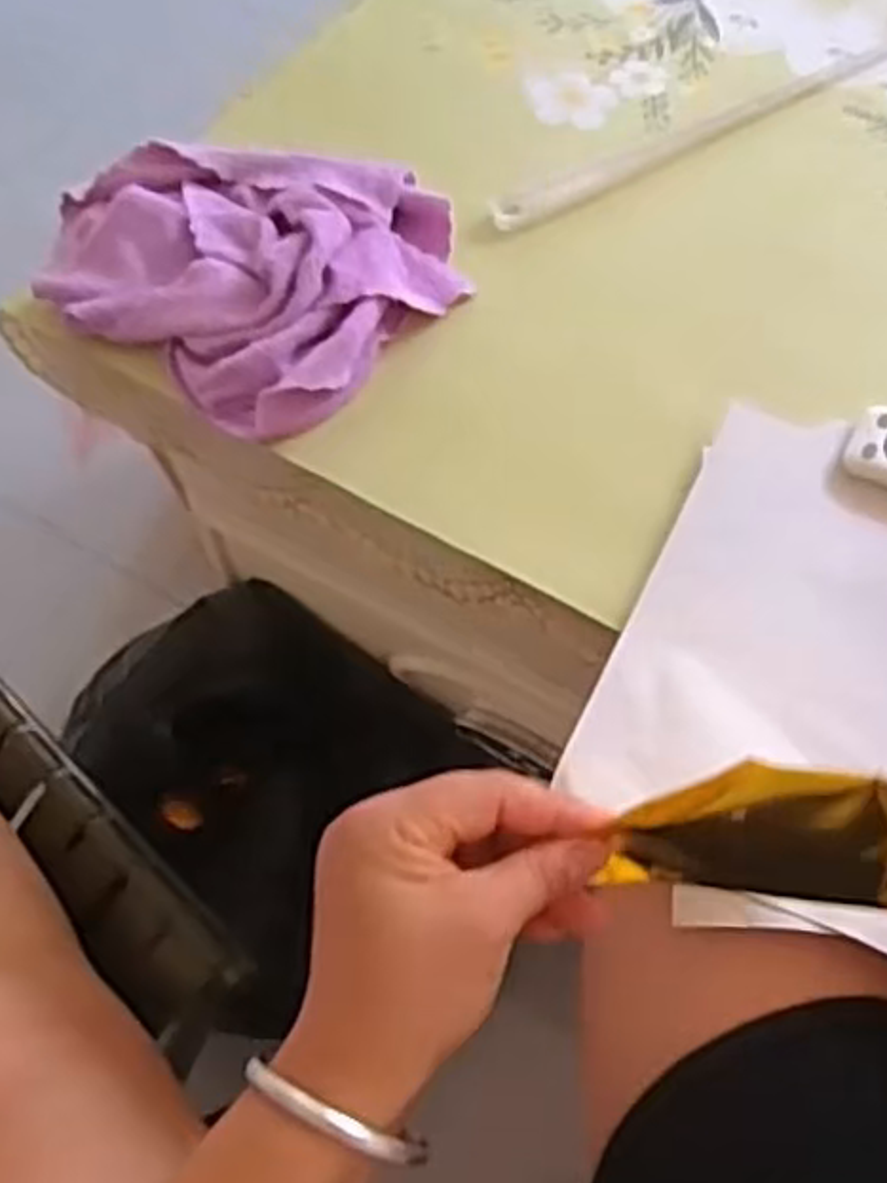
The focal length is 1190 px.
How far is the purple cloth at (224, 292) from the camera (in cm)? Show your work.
Endpoints: (32, 290), (471, 290)
Real size ~ 24.4 cm
Size in pixels = 471 - 32 = 439 px
Distance from the camera = focal length * real size / size in pixels = 1190 * 24.4 / 439 = 66.1 cm
